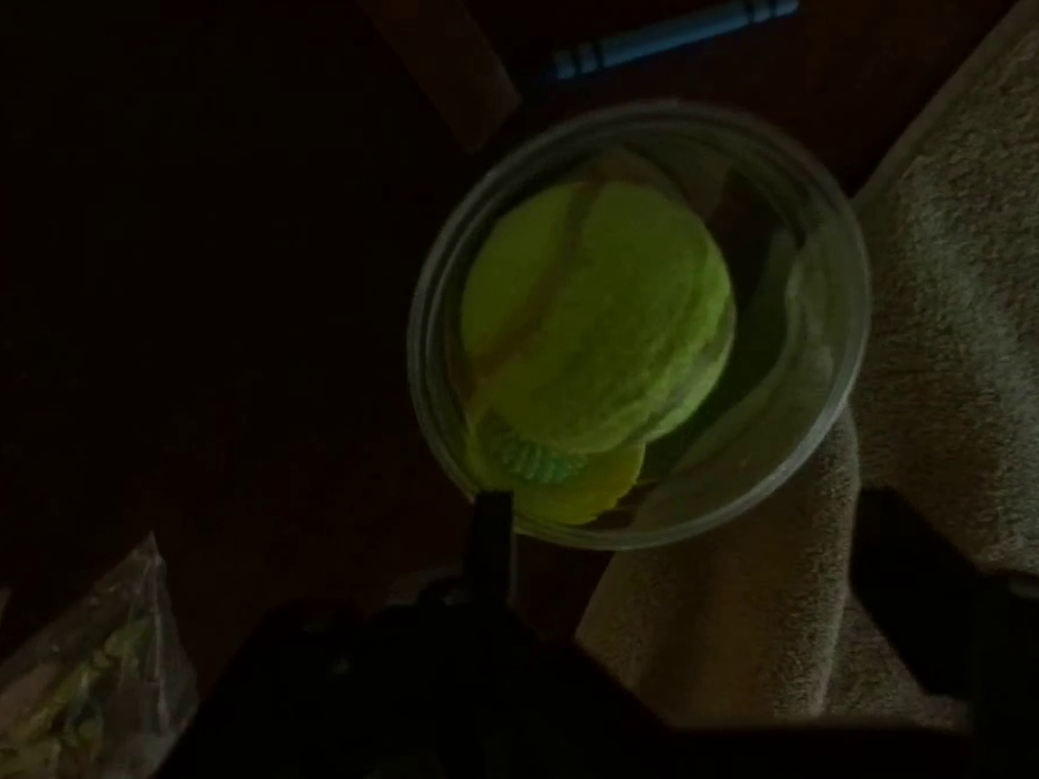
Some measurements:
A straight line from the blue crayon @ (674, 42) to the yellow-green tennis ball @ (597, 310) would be 121mm long.
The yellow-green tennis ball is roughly 57mm across.
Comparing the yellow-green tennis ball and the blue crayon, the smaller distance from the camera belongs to the yellow-green tennis ball.
